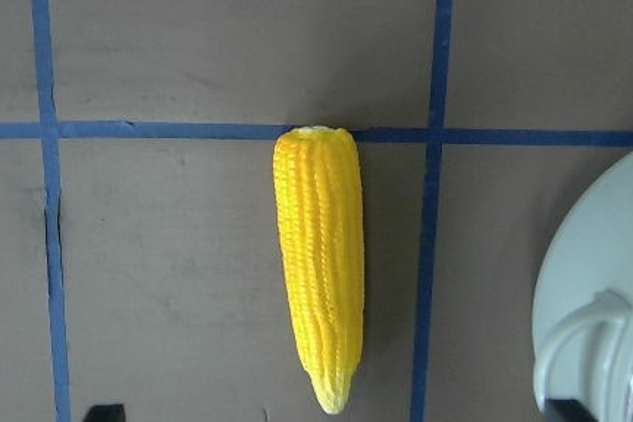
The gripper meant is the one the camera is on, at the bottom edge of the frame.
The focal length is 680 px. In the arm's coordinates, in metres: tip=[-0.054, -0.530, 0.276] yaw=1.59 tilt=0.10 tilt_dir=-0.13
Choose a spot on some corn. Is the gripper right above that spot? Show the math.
Corn: pixel (319, 194)
Where the gripper would land: (303, 195)
Offset right in the picture ≈ 0.009 m
Offset up in the picture ≈ 0.000 m
Picture right, in the arm's axes = (cos(yaw), sin(yaw)) = (cos(1.59), sin(1.59)) = (-0.019, 1.000)
Picture up, in the arm's axes = (-sin(yaw), cos(yaw)) = (-1.000, -0.019)
Move = offset right · picture right + offset up · picture up = 0.009 · (-0.019, 1.000) + 0.000 · (-1.000, -0.019) = (0.000, 0.009) m
Goal = tip + move = (-0.054, -0.530) + (0.000, 0.009) = (-0.054, -0.521) m
Distance to move = √(0.000² + 0.009²) = 0.009 m
Lined up (within 0.02 m)? 0.009 < 0.02, so yes
